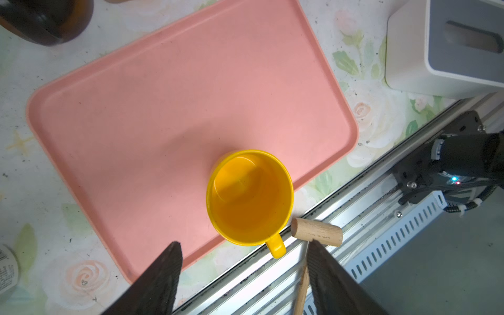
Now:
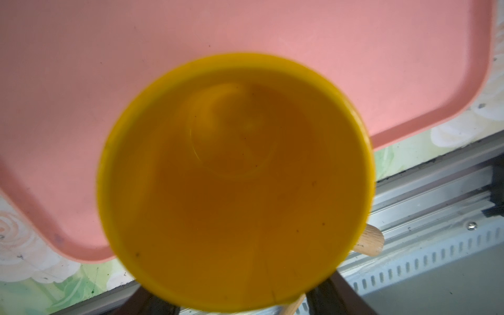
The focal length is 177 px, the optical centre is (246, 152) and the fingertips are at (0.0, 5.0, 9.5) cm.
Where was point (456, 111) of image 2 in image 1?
[352, 147]
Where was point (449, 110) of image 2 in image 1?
[348, 147]
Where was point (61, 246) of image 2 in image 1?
[131, 278]
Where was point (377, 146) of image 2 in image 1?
[317, 173]
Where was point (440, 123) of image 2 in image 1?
[346, 154]
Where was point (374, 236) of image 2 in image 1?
[335, 230]
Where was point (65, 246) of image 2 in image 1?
[133, 278]
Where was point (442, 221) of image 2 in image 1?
[380, 215]
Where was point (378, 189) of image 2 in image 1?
[333, 199]
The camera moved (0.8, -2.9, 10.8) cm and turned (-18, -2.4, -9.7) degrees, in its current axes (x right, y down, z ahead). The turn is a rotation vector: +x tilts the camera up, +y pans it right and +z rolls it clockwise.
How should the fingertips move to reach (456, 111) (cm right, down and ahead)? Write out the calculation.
In image 1: (352, 147)
Lens distortion: small
Without the rotation = (352, 147) rotated by (18, 2.4, 9.7) degrees = (372, 109)
Shift in x = 372 - 456 = -84 px
Pixels from centre = 372 - 246 = 126 px
Depth = (focal length * move right - pixels from centre * move ahead) / shift = (177 * 0.8 - 126 * 10.8) / (-84) = (141.6 - 1360.8) / (-84) = -1219.2 / (-84) = 14.5 cm
Right of the camera ≈ 17.3 cm
Down from the camera ≈ -3.1 cm
From the fingertips = (right, down, depth) - fingertips = (17.3, -3.1, 14.5) - (0.0, 5.0, 9.5) = (17.3, -8.1, 5.0) cm
Between the fingers? no
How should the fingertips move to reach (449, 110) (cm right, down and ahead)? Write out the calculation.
In image 1: (348, 147)
Lens distortion: small
Without the rotation = (348, 147) rotated by (18, 2.4, 9.7) degrees = (367, 108)
Shift in x = 367 - 449 = -82 px
Pixels from centre = 367 - 246 = 121 px
Depth = (focal length * move right - pixels from centre * move ahead) / shift = (177 * 0.8 - 121 * 10.8) / (-82) = (141.6 - 1306.8) / (-82) = -1165.2 / (-82) = 14.2 cm
Right of the camera ≈ 16.3 cm
Down from the camera ≈ -3.2 cm
From the fingertips = (right, down, depth) - fingertips = (16.3, -3.2, 14.2) - (0.0, 5.0, 9.5) = (16.3, -8.2, 4.7) cm
Between the fingers? no
